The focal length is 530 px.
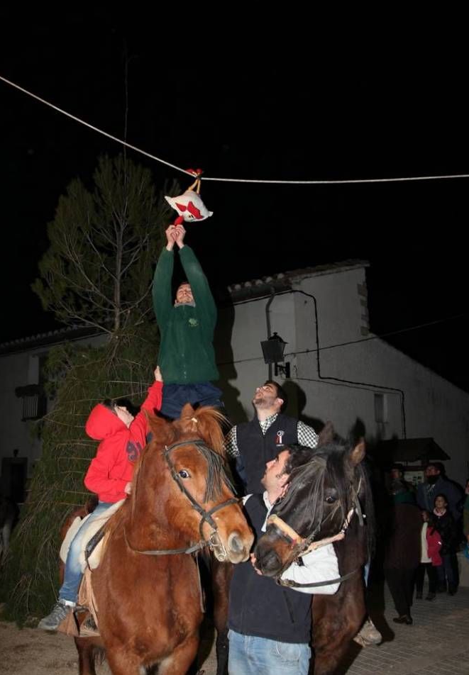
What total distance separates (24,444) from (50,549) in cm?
1671

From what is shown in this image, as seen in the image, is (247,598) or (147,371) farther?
(147,371)

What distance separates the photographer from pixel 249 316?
1850 centimetres

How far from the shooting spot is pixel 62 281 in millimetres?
10559

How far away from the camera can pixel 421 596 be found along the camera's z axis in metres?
10.7

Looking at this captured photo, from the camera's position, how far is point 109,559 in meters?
4.18

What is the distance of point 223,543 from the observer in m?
3.09

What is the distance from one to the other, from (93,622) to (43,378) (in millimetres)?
20164

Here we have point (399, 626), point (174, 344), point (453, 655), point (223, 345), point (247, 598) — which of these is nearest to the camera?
point (247, 598)

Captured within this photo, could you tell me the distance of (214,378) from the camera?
199 inches

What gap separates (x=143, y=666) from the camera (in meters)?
3.83

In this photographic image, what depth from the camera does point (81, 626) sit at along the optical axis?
476cm

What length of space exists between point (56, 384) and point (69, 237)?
293cm

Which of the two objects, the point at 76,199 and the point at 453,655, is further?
the point at 76,199

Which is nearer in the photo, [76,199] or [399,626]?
[399,626]

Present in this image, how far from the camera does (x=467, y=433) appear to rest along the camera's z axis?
25410 millimetres

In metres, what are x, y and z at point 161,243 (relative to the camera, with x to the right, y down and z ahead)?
(-1.49, -1.90, 10.83)

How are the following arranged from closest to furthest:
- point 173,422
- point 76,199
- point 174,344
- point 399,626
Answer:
point 173,422 < point 174,344 < point 399,626 < point 76,199

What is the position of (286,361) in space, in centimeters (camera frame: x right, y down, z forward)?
(174, 80, 1763)

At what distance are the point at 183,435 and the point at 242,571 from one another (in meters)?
0.99

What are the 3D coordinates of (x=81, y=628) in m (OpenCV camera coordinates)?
(-1.42, 2.70, 4.76)

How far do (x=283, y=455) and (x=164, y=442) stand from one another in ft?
2.86

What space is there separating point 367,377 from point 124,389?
43.5 feet
